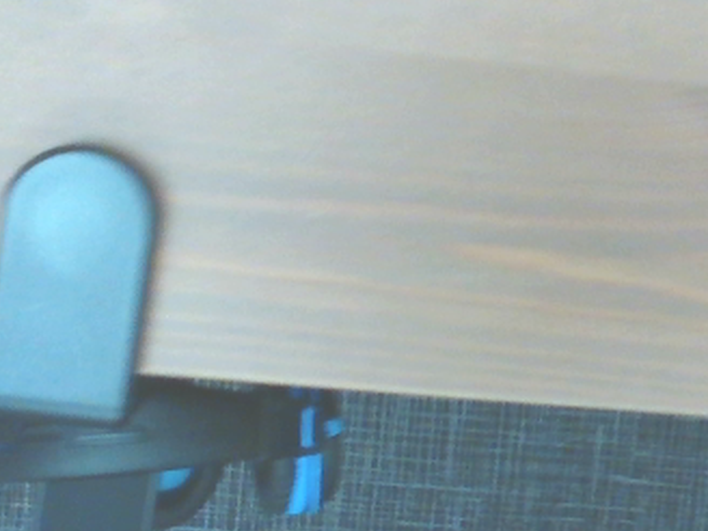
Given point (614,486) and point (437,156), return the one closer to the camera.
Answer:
Point (437,156)
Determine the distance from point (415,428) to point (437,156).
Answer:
~73.2 cm
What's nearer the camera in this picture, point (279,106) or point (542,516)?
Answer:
Point (279,106)
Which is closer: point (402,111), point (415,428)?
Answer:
Point (402,111)
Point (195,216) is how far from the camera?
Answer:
~34.9 cm
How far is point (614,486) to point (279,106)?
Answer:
~79.5 cm
